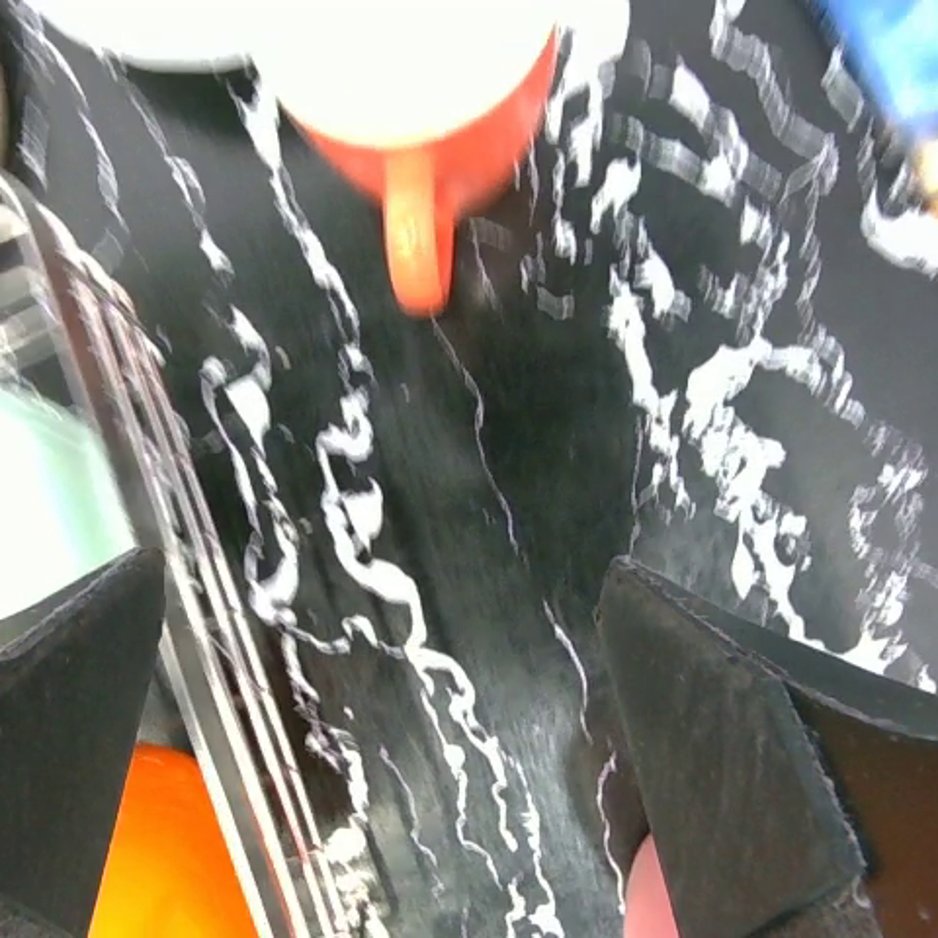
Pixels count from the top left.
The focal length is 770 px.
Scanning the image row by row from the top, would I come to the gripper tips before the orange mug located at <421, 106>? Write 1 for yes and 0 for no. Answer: 0.
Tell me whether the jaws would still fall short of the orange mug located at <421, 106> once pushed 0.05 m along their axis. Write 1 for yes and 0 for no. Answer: 1
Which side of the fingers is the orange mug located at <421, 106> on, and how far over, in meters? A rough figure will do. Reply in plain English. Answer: The horizontal offset in the image from the tool tip to the orange mug located at <421, 106> is 0.01 m to the right.
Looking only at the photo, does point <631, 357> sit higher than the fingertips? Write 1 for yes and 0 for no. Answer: 1.
